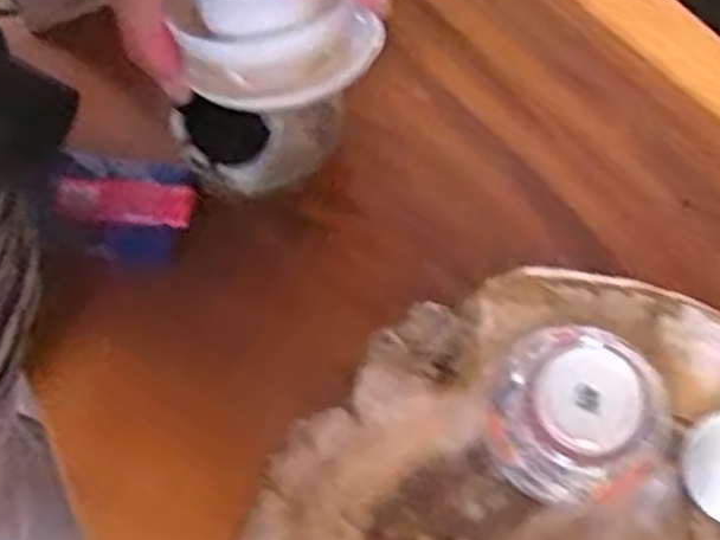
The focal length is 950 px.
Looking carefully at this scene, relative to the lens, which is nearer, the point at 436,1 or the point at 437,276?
the point at 437,276

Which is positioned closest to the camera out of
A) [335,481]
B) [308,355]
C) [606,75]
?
[335,481]

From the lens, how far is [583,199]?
556 millimetres

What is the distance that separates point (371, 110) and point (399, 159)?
40 millimetres

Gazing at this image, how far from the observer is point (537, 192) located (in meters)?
0.558

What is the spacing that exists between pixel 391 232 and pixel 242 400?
0.127 meters

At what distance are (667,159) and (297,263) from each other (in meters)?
0.229

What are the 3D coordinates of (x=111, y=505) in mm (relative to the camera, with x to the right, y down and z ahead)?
(-130, 124, 511)

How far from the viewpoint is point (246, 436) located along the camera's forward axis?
0.523 m

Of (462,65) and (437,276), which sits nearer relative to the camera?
(437,276)

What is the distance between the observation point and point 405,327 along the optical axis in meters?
0.494

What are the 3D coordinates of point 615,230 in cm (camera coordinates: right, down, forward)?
(14.9, -2.3, 54.7)

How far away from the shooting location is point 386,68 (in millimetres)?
598

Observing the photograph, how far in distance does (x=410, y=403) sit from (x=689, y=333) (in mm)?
142

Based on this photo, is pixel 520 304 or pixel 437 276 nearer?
pixel 520 304

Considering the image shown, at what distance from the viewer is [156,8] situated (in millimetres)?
397

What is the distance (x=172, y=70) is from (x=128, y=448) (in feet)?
0.724

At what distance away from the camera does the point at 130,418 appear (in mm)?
528

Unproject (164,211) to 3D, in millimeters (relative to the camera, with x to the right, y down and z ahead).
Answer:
(-111, -33, 542)

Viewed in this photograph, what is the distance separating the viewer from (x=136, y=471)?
518 mm

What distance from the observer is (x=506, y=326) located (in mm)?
472

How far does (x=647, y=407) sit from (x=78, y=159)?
0.343 meters

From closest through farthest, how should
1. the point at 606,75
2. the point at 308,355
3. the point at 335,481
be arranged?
1. the point at 335,481
2. the point at 308,355
3. the point at 606,75
